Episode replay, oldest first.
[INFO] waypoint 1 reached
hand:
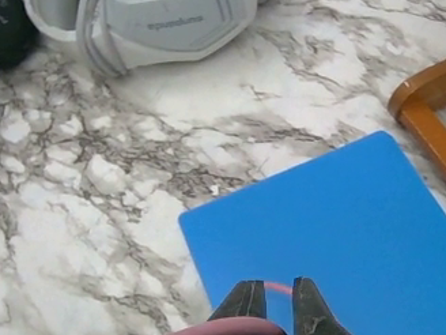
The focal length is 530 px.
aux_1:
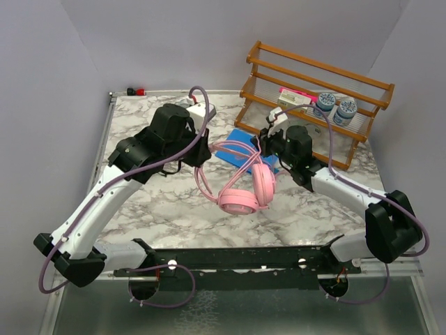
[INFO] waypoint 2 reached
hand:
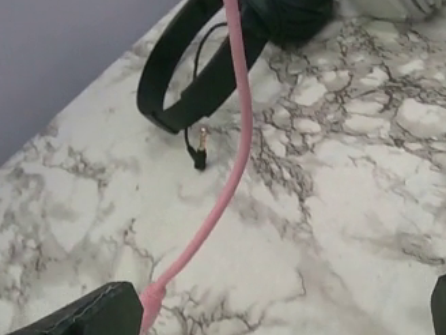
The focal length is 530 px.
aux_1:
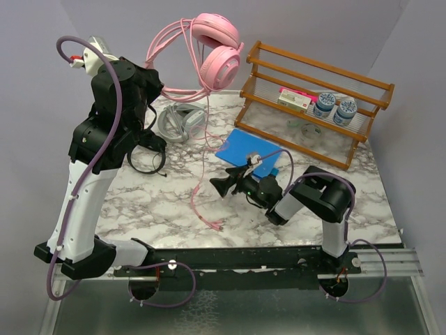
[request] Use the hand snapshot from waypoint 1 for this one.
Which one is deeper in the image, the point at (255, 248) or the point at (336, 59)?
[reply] I think the point at (336, 59).
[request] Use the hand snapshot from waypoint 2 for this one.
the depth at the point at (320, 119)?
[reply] 333mm or so.
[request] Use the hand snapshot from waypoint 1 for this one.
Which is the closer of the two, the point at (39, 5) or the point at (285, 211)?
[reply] That would be the point at (285, 211).
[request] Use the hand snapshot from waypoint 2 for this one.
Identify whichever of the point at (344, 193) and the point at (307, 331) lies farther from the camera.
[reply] I think the point at (344, 193).
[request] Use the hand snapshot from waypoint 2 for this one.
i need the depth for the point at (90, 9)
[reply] That's 619mm.
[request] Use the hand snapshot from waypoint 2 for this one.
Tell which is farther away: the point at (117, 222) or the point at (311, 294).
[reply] The point at (117, 222) is deeper.
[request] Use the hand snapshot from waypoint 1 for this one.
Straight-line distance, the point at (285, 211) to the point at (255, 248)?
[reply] About 33mm apart.
